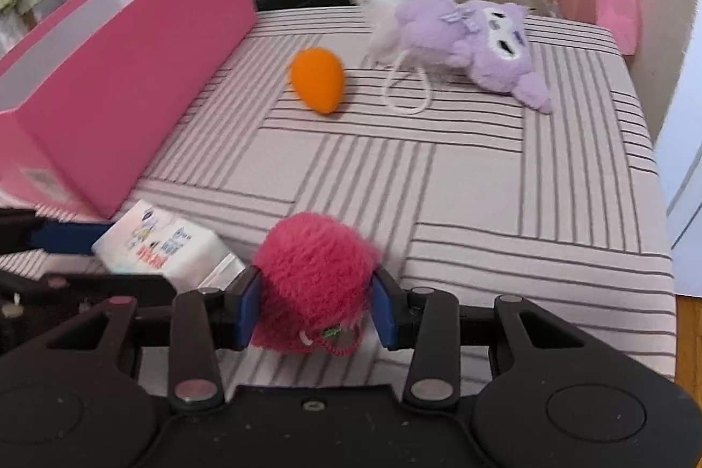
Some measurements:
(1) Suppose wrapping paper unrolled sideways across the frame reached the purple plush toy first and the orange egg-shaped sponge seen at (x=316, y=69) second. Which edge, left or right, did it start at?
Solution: right
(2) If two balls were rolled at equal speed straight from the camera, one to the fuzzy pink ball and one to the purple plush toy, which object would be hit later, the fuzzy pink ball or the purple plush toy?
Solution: the purple plush toy
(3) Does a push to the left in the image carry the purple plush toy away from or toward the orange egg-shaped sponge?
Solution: toward
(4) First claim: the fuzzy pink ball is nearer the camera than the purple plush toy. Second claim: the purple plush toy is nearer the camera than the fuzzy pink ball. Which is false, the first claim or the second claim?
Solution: the second claim
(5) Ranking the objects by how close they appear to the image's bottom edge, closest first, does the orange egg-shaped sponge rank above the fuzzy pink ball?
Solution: no
